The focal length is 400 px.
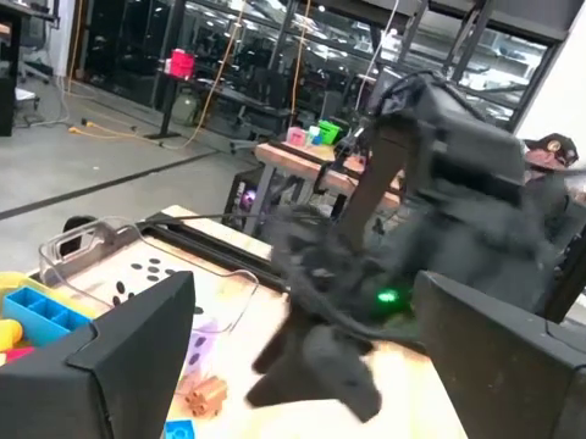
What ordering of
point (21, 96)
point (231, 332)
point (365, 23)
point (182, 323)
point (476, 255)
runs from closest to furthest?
point (182, 323), point (476, 255), point (231, 332), point (21, 96), point (365, 23)

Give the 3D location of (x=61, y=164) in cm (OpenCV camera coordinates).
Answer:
(-185.9, -44.6, 307.3)

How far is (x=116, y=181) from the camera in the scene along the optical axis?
3.118m

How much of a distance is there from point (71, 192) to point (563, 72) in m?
4.206

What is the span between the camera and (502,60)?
3.774 m

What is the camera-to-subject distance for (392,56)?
4.201 meters

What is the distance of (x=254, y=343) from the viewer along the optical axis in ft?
1.989

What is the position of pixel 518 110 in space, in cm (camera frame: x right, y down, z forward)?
(210.4, -102.2, 379.4)

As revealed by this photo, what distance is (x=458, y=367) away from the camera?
8.8 centimetres

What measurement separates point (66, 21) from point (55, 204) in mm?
3441

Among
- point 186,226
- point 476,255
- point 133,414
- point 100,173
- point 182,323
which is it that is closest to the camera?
point 133,414

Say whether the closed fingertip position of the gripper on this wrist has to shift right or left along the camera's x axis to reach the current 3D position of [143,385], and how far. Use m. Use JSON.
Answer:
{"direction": "left", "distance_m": 0.033}

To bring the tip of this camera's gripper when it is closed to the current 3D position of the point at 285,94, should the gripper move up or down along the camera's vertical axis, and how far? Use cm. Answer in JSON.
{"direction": "up", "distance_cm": 138.8}

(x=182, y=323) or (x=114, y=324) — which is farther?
(x=182, y=323)

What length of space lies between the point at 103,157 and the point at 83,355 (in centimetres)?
386.4

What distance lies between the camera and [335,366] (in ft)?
0.775

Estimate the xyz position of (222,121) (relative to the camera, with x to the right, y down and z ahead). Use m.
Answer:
(-0.888, -1.235, 4.952)

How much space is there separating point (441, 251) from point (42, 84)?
19.313 feet

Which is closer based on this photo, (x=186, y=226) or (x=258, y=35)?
(x=186, y=226)

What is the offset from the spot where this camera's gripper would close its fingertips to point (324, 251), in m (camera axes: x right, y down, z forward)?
(0.017, 0.003, 0.175)

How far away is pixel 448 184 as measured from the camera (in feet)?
0.918

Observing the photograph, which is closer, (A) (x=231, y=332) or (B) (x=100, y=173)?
(A) (x=231, y=332)

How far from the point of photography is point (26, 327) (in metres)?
0.427

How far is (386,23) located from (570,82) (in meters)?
1.793

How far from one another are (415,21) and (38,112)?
400.0 centimetres

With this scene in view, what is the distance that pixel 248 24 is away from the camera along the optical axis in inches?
179.33

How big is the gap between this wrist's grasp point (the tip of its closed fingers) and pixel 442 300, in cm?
3.4
